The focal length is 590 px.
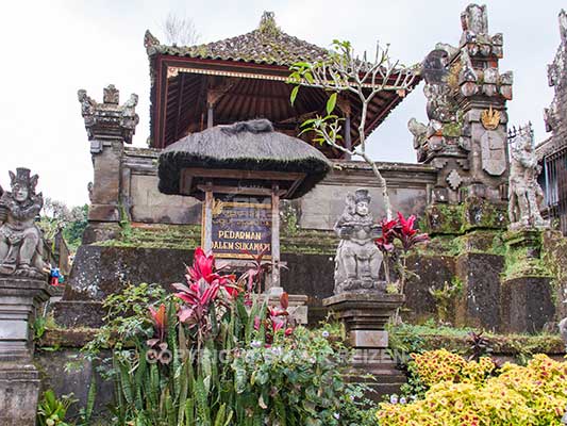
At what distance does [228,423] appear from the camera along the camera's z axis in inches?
163

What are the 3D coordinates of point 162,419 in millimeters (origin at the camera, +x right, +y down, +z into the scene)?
(-893, 1514, 4330)

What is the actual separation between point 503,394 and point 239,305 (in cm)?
202

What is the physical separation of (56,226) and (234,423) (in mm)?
19164

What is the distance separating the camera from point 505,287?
8777mm

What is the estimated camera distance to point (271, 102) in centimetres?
1307

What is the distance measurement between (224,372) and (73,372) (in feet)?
5.20

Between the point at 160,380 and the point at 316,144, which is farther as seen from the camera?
the point at 316,144

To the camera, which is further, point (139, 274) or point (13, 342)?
point (139, 274)

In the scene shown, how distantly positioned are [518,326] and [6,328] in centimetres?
660

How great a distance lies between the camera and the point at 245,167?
23.8 ft

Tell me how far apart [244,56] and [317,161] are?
13.8 feet

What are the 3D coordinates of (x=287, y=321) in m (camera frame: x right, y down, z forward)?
(0.03, 0.90, 4.94)

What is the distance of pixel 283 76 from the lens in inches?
432

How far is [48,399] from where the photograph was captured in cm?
476

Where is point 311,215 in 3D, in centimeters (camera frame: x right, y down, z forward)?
(46, 4, 1002)

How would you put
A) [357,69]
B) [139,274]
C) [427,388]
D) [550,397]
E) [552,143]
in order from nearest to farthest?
[550,397] → [427,388] → [139,274] → [357,69] → [552,143]

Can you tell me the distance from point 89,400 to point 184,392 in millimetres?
1032

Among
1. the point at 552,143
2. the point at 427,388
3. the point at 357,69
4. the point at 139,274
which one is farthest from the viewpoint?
the point at 552,143

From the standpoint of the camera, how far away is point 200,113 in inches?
529

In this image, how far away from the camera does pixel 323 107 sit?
43.5 feet

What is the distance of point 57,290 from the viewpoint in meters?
13.5

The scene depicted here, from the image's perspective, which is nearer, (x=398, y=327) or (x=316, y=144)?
(x=398, y=327)
